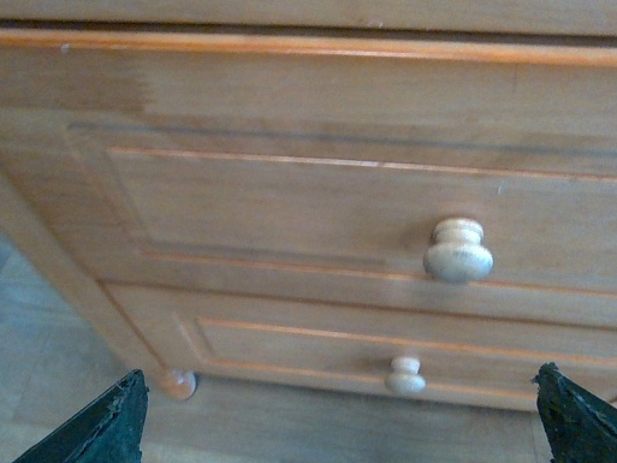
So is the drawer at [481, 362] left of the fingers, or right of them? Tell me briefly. Measured against the claw, the drawer at [481, 362] lies right.
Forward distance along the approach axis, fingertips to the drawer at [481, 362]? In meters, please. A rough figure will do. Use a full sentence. The along-axis distance from the fingertips to the drawer at [481, 362] works out to 0.15 meters.
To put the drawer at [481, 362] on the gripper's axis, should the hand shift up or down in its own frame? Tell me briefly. Move the gripper down.
